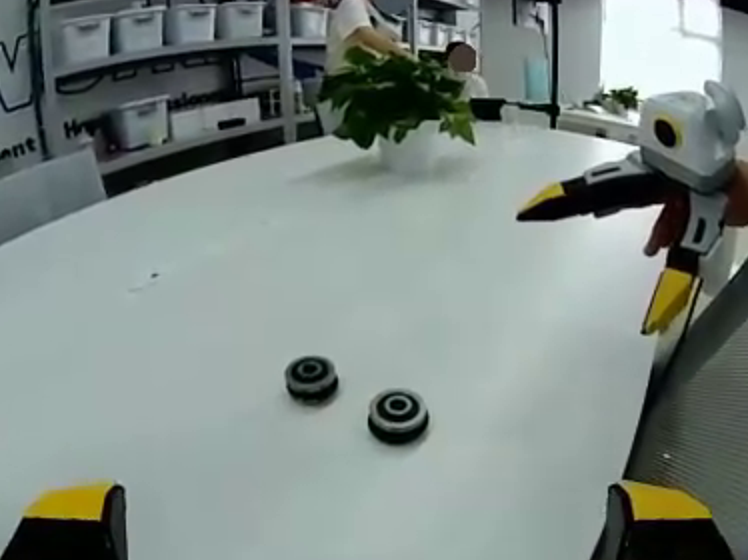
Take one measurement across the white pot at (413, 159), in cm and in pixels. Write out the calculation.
Real span ≈ 13.2 cm
Edges: (381, 149), (437, 149)
Span in the image = 437 - 381 = 56 px
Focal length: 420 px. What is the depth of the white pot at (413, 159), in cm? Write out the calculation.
Depth = focal length * real span / span in the image = 420 * 13.2 / 56 = 99.0 cm
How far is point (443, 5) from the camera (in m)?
3.71
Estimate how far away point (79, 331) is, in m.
0.42
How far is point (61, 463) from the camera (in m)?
0.25
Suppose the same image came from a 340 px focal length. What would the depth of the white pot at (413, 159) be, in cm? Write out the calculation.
Depth = focal length * real span / span in the image = 340 * 13.2 / 56 = 80.1 cm
